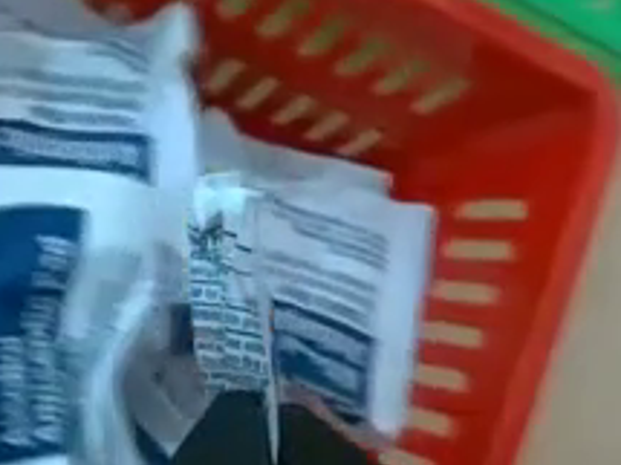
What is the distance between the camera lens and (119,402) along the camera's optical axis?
12.5 cm

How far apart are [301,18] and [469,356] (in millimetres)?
57

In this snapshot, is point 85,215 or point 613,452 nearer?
point 85,215

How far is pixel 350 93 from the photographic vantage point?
6.22 inches

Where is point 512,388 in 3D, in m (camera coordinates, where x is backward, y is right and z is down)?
(-0.137, 0.028, 0.022)

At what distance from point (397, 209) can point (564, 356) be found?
6.8cm

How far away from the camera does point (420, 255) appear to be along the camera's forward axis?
0.159m

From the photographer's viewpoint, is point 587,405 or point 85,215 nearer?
point 85,215

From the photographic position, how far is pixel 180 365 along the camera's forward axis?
0.428 ft

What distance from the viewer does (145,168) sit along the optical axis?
5.23 inches

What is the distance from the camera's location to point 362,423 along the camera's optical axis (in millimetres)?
147

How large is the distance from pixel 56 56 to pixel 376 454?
79 millimetres

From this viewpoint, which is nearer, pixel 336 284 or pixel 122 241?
pixel 122 241

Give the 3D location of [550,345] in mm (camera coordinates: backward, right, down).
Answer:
(-139, 34, 16)

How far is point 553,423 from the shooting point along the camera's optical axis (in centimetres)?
20.5

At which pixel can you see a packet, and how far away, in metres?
[223,284], 0.102 metres

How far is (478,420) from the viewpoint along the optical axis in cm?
13.9
